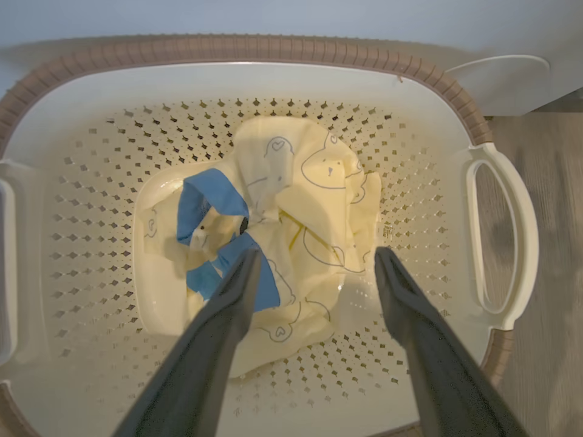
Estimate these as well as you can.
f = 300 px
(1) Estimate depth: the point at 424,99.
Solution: It's 16.8cm away.
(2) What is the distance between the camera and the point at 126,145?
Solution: Roughly 22.7cm from the viewpoint.
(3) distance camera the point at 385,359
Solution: Estimated at 20.7cm.
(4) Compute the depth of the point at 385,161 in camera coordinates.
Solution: Looks like 22.4cm.
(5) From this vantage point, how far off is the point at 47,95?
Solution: 17.9cm, roughly.
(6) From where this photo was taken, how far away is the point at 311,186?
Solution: Close to 21.2cm.
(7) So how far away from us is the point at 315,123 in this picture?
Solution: It's roughly 22.4cm from the lens.
